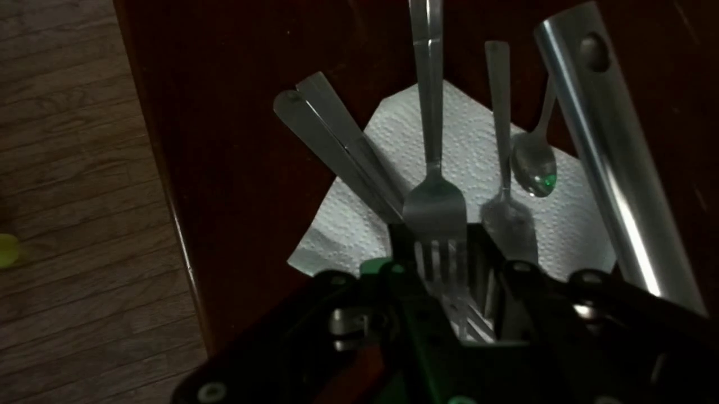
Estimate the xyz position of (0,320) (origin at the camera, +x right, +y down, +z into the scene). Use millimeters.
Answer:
(-835, 269, 955)

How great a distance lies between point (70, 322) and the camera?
3.155 feet

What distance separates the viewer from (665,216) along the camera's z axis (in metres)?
0.156

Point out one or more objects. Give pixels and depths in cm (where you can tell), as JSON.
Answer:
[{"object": "fork", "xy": [432, 128]}, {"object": "saucepan handle", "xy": [623, 162], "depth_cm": 15.4}]

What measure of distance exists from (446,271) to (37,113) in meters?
1.234

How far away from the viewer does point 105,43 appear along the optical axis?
1.075m

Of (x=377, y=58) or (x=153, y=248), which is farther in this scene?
(x=153, y=248)

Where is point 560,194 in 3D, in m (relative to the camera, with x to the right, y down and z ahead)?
(0.120, -0.006, 0.249)

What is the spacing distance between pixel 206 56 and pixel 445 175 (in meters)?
0.163

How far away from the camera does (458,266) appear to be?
0.176 m

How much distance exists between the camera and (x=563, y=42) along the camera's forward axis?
15.4cm

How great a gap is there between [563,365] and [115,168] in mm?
1151

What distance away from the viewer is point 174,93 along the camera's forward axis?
0.816 feet

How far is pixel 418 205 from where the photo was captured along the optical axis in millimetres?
180

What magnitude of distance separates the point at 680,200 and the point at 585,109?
0.501 ft

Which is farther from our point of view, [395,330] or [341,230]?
[341,230]

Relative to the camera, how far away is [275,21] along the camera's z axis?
0.851ft

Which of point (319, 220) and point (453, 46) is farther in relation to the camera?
point (453, 46)
